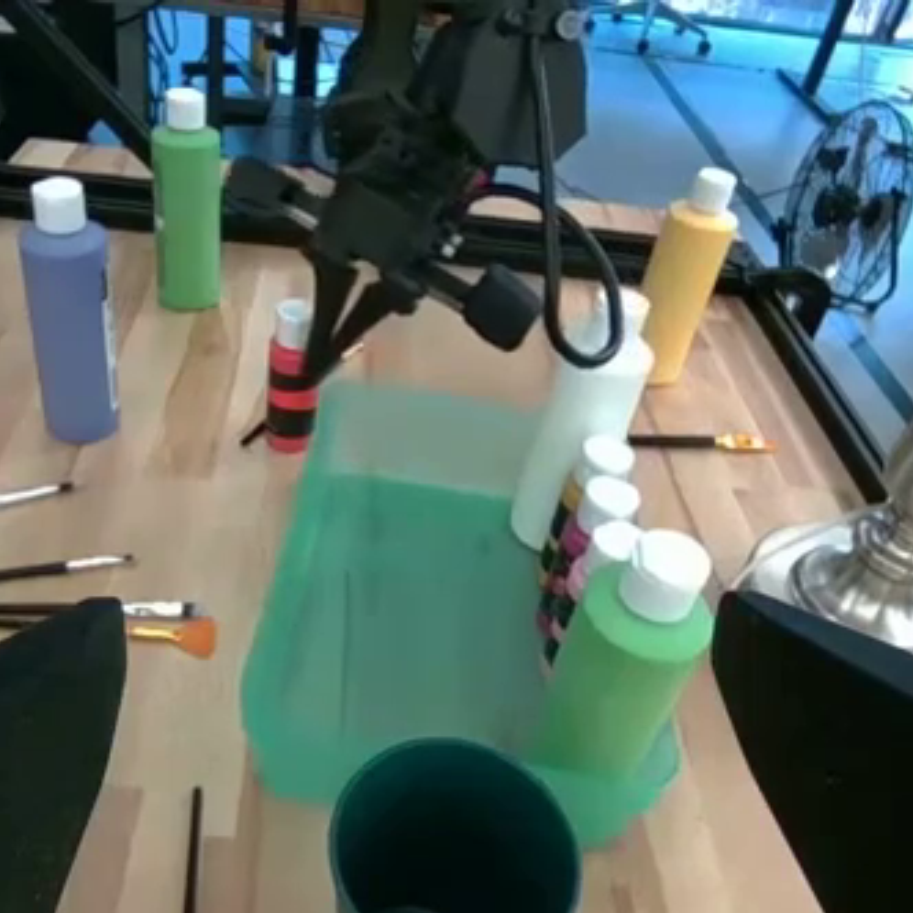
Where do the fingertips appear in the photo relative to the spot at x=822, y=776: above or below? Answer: Above
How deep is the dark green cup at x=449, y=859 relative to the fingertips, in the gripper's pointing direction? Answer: About 18.0 cm
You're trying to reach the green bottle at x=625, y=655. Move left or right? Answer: Right
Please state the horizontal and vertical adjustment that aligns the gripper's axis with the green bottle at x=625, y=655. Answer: Right by 8.7 cm; down by 11.6 cm
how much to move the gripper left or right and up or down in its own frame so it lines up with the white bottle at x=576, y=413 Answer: Right by 10.6 cm; down by 7.4 cm
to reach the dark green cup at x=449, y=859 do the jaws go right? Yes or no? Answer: Yes
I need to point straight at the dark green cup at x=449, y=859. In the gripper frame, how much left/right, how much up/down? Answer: Right by 2.5 cm; down by 20.4 cm
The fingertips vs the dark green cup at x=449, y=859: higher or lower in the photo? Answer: Higher
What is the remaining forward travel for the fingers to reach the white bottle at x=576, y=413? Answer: About 36.4 cm
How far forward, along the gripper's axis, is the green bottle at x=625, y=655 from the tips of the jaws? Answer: About 18.7 cm
